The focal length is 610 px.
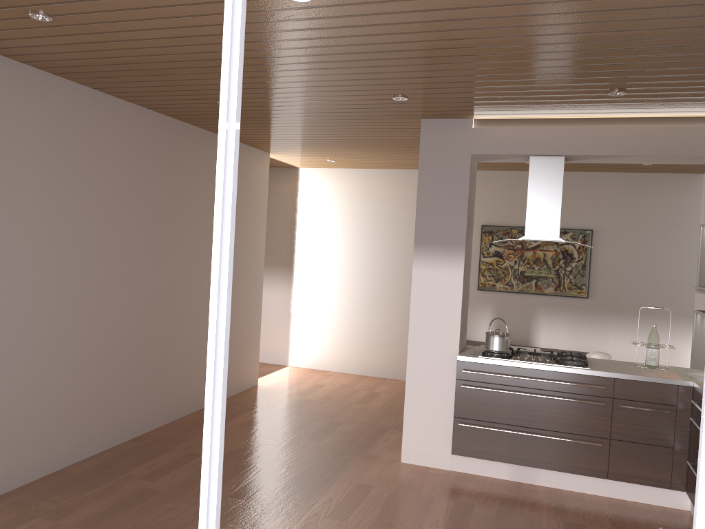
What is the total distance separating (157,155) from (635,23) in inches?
149

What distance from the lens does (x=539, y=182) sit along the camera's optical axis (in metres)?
4.55

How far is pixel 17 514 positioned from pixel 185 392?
219 cm

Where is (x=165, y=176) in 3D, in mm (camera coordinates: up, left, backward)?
(752, 1601, -5229)

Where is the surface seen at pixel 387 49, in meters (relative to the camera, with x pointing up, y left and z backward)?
(1.10, -0.18, -3.14)

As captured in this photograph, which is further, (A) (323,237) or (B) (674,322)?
(A) (323,237)

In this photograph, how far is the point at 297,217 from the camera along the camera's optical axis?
27.2ft

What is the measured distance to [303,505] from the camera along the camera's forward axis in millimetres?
3927

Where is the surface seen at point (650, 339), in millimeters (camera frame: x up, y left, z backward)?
(-552, -2201, -4513)

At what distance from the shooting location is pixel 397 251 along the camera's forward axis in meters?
7.84

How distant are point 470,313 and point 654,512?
363 cm

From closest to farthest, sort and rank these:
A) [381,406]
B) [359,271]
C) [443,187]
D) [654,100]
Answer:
[654,100], [443,187], [381,406], [359,271]

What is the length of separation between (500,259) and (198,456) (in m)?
4.32

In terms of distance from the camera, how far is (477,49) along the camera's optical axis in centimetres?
306

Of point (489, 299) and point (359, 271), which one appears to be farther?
point (359, 271)

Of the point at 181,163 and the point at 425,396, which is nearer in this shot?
the point at 425,396

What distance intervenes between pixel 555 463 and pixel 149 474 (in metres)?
2.89

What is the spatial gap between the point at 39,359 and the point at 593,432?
3.83 metres

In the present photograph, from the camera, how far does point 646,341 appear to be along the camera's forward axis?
694 centimetres

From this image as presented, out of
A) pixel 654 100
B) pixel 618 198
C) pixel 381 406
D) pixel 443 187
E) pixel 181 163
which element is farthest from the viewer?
pixel 618 198

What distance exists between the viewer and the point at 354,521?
148 inches

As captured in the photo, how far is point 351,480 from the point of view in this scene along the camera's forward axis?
4397 mm

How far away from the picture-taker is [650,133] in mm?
4240
